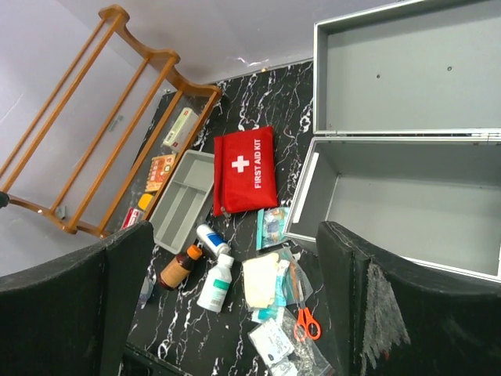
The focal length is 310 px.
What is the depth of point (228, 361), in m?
0.517
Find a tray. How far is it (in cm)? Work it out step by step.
Pixel: (184, 196)
Opposite edges: (163, 246), (209, 153)
Apparent size = sqrt((209 - 163)**2 + (246 - 153)**2) = 104 px
True size ~ 23.6 cm
Depth = focal length * true size / apparent size = 310 * 23.6 / 104 = 70.3 cm
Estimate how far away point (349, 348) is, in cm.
10.5
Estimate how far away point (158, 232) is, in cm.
74.4
